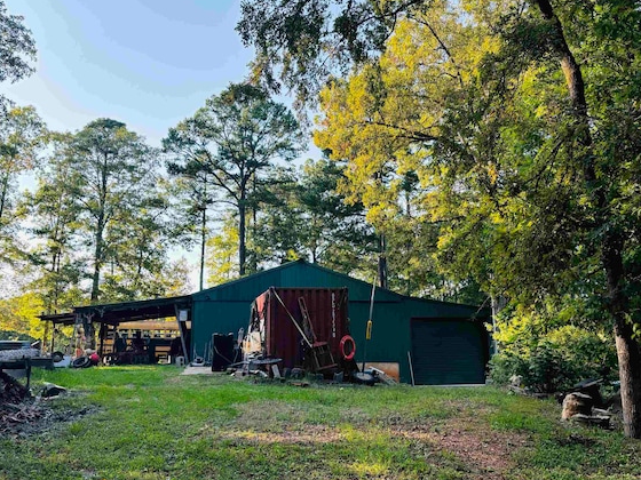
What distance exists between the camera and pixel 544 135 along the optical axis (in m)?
6.00

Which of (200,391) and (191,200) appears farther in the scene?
(191,200)

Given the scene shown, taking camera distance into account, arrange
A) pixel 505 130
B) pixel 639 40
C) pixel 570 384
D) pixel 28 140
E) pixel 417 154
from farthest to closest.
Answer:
pixel 28 140, pixel 417 154, pixel 570 384, pixel 505 130, pixel 639 40

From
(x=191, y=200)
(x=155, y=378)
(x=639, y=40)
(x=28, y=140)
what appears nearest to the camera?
(x=639, y=40)

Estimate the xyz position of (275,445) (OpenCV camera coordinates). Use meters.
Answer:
(-0.43, 1.94, 4.47)

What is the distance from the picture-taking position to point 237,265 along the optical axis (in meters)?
29.8

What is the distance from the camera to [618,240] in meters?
4.76

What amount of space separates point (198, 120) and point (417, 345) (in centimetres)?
1699

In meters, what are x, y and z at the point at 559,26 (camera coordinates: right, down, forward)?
(2.54, -2.27, 5.21)

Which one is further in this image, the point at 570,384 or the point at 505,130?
the point at 570,384

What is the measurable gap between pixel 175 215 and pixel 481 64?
80.7 ft

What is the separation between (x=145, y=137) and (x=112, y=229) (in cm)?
550

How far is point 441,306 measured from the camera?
17412 millimetres

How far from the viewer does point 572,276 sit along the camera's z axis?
482cm

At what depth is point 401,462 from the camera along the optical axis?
3990 mm

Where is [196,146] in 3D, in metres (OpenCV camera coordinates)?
(-6.82, -5.11, 26.02)

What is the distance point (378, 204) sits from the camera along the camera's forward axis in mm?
15211

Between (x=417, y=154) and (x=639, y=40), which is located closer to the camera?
(x=639, y=40)

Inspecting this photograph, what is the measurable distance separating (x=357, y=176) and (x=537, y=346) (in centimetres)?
767

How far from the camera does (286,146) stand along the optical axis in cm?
2692

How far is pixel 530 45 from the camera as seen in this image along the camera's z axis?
209 inches

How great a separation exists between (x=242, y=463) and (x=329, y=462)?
0.72 meters

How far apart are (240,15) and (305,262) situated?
41.4 ft
